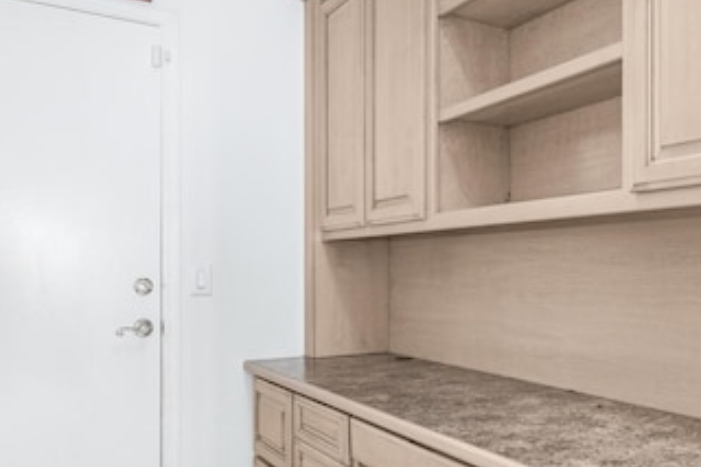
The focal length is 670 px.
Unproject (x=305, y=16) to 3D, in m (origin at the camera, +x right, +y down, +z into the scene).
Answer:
(-0.18, -0.95, 3.05)

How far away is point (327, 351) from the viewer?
294 cm

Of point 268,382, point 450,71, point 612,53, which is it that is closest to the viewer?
point 612,53

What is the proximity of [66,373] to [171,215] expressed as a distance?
2.31 ft

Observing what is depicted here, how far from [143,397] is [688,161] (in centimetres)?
222

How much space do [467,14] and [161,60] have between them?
1.28m

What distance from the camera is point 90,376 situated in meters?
2.65

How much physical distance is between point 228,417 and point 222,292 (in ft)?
1.73

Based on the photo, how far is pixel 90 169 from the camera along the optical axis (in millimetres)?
2684

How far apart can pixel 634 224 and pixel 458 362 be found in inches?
39.2

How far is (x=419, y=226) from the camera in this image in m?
2.24

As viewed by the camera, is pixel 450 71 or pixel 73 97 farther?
pixel 73 97

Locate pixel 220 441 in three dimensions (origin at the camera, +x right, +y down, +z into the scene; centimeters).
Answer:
(-53, 88, 285)

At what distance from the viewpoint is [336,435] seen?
82.5 inches

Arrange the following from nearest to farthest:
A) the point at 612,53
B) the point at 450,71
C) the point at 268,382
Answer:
1. the point at 612,53
2. the point at 450,71
3. the point at 268,382

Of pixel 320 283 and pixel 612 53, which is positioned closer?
pixel 612 53

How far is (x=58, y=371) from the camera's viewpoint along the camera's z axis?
2.61 m

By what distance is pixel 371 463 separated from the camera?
189 centimetres

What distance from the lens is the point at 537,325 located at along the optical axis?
214cm

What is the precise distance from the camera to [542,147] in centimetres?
216

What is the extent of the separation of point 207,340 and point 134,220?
1.83ft

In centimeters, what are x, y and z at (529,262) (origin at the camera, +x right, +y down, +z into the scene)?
(61, 10, 220)
